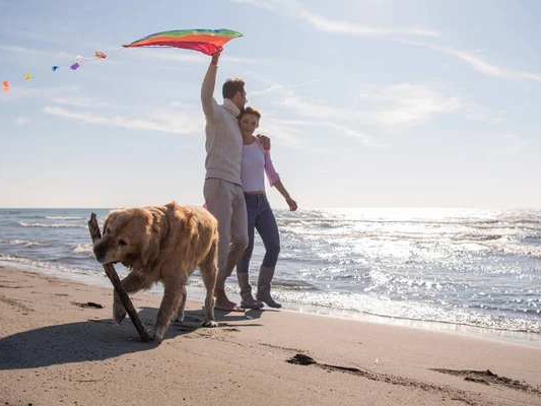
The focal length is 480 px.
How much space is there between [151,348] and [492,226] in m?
32.5

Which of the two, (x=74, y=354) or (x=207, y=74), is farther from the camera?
(x=207, y=74)

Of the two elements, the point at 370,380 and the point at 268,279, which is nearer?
the point at 370,380

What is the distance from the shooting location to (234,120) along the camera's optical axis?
5.53 m

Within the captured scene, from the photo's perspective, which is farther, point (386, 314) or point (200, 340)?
point (386, 314)

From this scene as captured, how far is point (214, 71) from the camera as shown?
467cm

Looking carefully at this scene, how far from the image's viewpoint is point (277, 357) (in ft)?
11.0

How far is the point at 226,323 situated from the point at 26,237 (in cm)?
1786

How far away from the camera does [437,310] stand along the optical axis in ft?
21.3

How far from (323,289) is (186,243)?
4736mm

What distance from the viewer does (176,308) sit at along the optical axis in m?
3.83

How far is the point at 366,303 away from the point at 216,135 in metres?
3.36

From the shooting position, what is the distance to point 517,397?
2.90 meters

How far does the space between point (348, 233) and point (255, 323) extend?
22.1 m

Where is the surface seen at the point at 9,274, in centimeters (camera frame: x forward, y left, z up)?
(804, 436, -120)

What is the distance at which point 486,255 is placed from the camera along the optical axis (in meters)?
15.1

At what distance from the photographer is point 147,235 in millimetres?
3470

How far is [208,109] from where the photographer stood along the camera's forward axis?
506 centimetres

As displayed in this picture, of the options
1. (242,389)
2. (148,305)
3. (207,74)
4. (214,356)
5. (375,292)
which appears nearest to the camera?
(242,389)

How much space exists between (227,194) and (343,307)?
2509mm

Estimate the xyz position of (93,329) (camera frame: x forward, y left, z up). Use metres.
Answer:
(3.67, 1.35, -0.97)

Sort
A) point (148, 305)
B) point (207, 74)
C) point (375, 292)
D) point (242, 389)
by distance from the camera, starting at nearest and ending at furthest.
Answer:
point (242, 389) < point (207, 74) < point (148, 305) < point (375, 292)

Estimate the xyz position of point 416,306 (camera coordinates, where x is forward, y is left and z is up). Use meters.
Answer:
(6.78, -2.08, -1.46)
